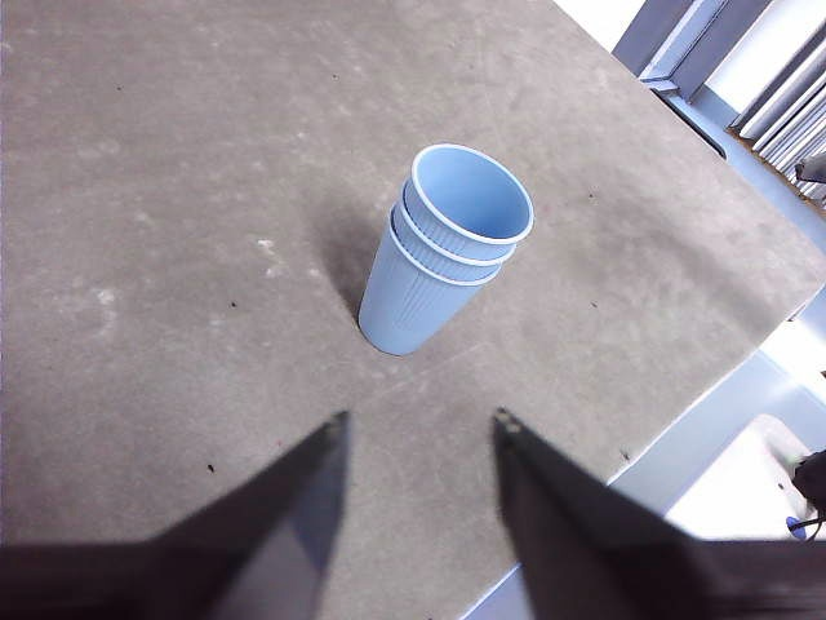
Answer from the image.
How far are you from the top cup at pixel <466, 200>? Measure from the fingertips. Give it in meters.

0.300 m

What forward distance along the tool axis separates the fingertips from the blue cup at pixel <408, 300>? Give it in meters.

0.260 m

State whether the blue cup at pixel <408, 300> appears left or right of the gripper.

Left

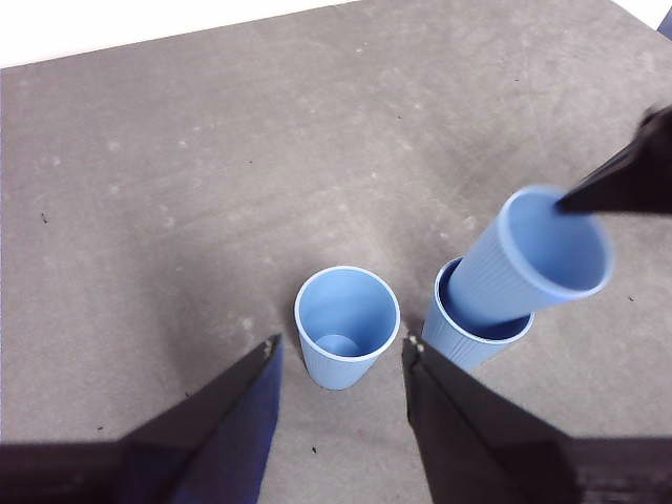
How far are you from the blue cup at pixel <538, 257>? Measure from the fingertips. Give it in meters.

0.300 m

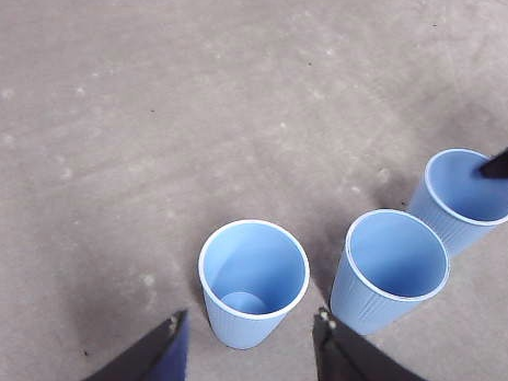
How far are you from the blue cup at pixel <252, 265>? Measure from the fingertips. Give it in meters.

0.317 m

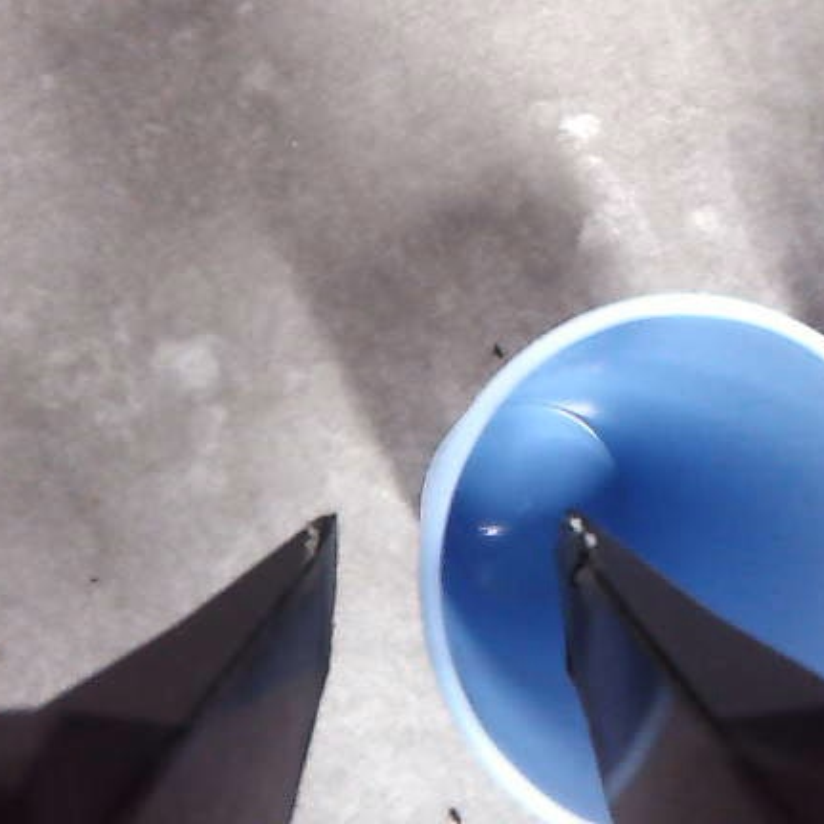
How far are you from the blue cup at pixel <700, 423>? Measure from the fingertips. Give it in meters.

0.081 m

